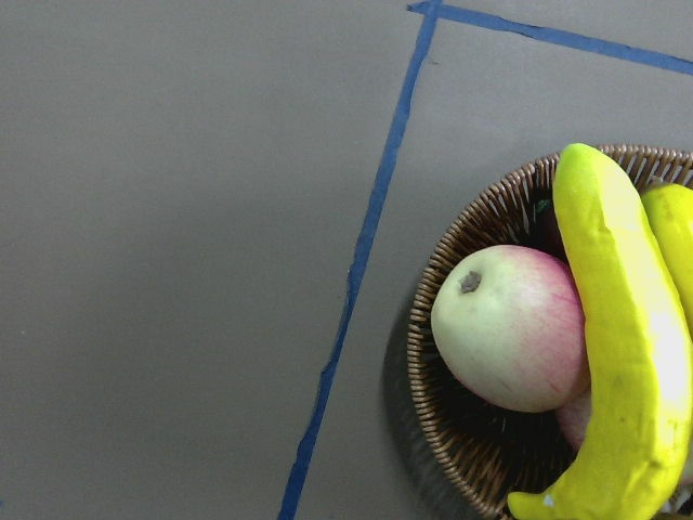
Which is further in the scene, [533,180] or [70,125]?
[70,125]

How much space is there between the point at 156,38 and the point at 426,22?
0.611ft

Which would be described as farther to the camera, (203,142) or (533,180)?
(203,142)

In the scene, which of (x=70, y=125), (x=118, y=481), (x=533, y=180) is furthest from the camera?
(x=70, y=125)

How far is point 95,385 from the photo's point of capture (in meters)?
0.327

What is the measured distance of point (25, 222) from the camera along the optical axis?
340 mm

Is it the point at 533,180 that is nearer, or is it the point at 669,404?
the point at 669,404

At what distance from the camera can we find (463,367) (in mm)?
243

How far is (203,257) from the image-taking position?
331 mm

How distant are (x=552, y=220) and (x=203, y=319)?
0.728ft

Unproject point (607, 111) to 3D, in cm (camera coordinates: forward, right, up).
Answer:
(32.5, 16.9, 9.6)

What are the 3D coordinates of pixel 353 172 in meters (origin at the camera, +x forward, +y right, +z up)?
(0.331, 0.004, 0.056)

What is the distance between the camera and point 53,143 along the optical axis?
1.131 ft

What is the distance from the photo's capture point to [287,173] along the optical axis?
1.093ft

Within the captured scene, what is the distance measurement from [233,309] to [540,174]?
0.205 m

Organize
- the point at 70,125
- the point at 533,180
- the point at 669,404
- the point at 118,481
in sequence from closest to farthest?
the point at 669,404
the point at 533,180
the point at 118,481
the point at 70,125

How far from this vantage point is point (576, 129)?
0.325 metres

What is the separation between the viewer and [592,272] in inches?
8.67

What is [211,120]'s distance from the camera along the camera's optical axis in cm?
34.0

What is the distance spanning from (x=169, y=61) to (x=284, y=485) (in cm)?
29.3

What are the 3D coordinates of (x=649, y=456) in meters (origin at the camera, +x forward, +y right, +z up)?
(0.192, 0.116, -0.076)

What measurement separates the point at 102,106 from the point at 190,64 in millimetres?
67

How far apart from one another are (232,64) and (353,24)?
0.286 ft
